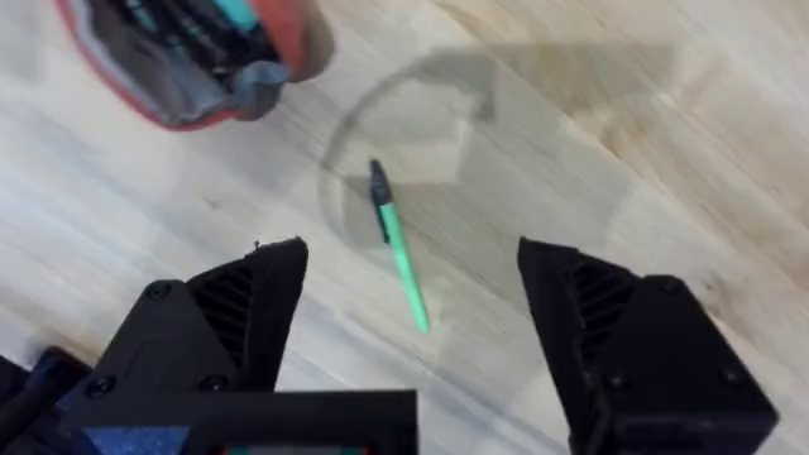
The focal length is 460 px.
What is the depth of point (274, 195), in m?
0.351
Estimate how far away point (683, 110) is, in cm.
31.8
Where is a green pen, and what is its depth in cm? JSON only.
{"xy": [398, 250], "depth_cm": 35.3}
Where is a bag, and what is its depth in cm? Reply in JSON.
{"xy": [190, 57], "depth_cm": 29.0}
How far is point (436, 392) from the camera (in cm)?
39.8
